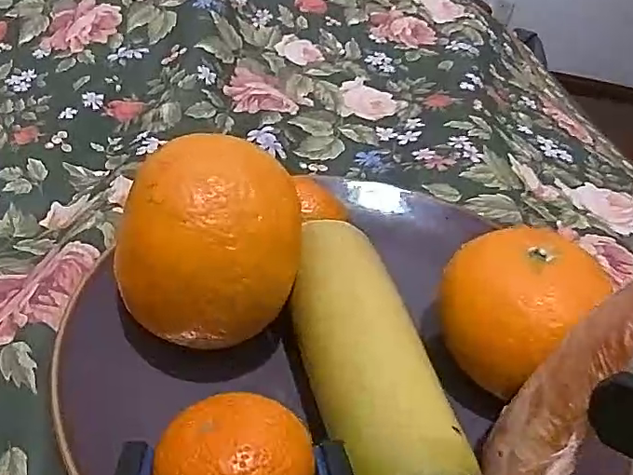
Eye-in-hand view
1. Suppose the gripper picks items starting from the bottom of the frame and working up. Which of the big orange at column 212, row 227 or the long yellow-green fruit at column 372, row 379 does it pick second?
the big orange
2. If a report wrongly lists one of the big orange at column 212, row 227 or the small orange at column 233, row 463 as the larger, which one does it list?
the small orange
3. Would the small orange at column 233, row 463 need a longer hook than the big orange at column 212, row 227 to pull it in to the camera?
no
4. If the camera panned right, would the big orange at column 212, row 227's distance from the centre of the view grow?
yes
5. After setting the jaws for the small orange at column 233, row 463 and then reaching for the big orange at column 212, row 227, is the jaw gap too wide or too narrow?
too narrow
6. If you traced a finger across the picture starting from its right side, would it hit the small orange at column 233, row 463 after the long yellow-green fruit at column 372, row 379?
yes
